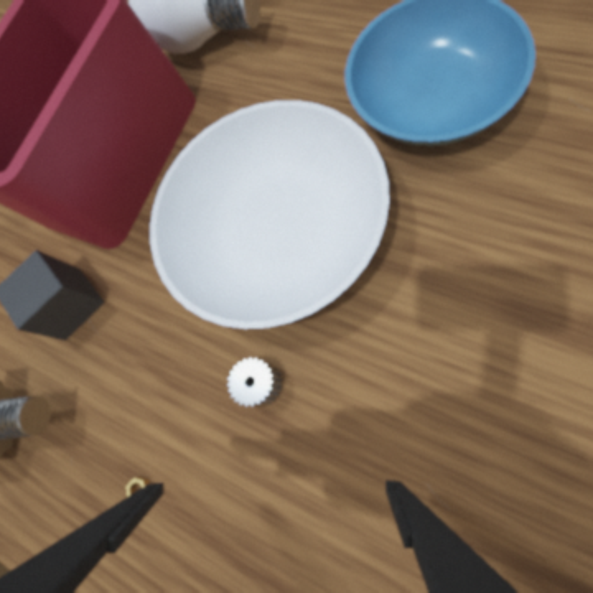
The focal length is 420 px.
- How big is the sideways gap from the hand to the block, and which way in millimeters?
- left: 125 millimeters
- Tell me whether the bulb is left or right of the end effector.
- left
- Along the direction of approach, how far does the block lie ahead of the tips in millimeters?
- 67 millimeters
- Which is closer, the bowl @ 440,68 or the bin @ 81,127, to the gripper fingertips?
- the bin
- Give the lateral move that would center the gripper on the gear. In millimeters, please.
- left: 10 millimeters
